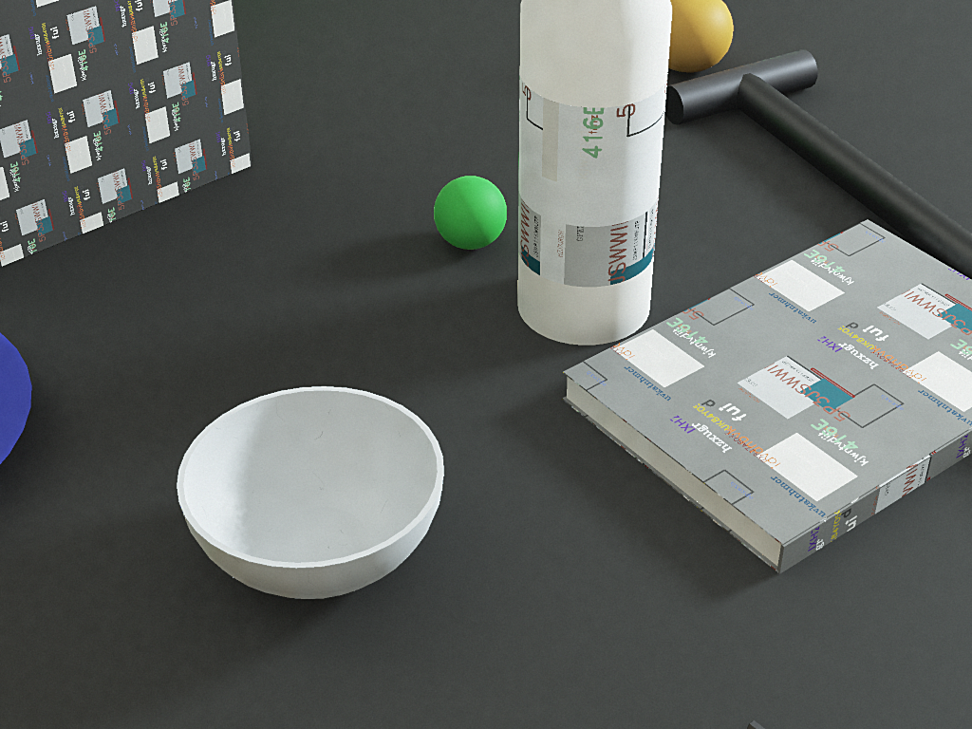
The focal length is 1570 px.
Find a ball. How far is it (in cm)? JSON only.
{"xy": [470, 213], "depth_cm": 91.5}
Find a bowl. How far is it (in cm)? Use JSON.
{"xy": [311, 490], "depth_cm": 77.3}
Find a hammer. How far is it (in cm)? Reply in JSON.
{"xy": [820, 147], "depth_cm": 99.5}
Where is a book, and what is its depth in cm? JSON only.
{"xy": [798, 391], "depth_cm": 81.0}
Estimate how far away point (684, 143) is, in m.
1.041
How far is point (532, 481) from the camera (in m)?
0.786
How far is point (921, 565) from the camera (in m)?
0.740
